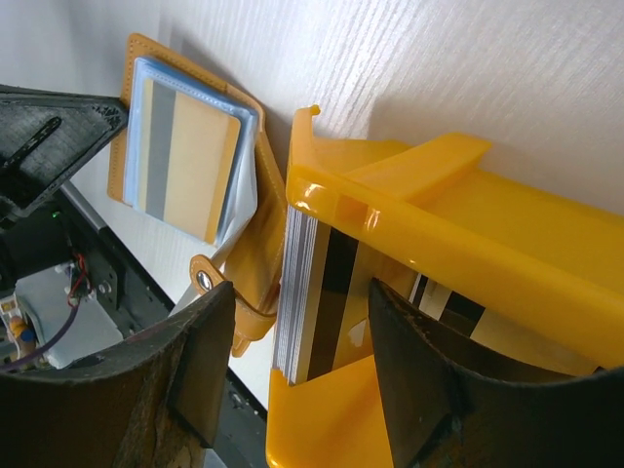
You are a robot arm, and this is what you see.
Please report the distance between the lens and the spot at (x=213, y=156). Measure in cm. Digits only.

19.5

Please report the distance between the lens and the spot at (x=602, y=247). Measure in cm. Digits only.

9.4

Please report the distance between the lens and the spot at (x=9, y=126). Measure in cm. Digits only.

19.4

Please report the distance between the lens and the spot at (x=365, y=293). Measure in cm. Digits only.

13.5

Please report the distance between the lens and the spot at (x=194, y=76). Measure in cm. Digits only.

19.3

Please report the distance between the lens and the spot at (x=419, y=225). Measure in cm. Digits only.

8.2

